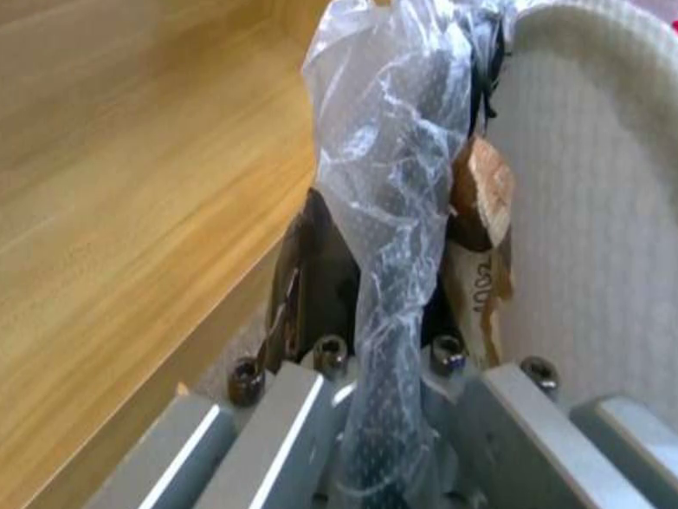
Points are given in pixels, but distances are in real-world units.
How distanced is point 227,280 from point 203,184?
0.077m

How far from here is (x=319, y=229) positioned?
13.5cm

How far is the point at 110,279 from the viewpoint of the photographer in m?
0.298

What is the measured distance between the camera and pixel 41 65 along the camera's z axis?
1.196 feet

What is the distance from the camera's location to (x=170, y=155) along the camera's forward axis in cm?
36.8

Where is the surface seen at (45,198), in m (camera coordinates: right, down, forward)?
(-0.223, -0.032, 0.309)

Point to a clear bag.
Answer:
(393, 198)

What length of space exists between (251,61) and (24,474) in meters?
0.357

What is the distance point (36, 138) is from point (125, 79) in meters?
0.092

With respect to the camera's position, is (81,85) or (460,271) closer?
(460,271)

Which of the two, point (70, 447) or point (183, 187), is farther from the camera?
point (183, 187)

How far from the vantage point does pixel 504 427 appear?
8.8 centimetres

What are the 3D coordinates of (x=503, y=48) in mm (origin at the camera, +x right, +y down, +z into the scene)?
(61, -57, 159)

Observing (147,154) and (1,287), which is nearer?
(1,287)

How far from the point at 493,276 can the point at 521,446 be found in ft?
0.209

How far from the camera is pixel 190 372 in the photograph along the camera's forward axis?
34.4 cm

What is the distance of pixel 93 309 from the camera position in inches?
11.21

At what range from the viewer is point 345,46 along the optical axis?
0.457ft
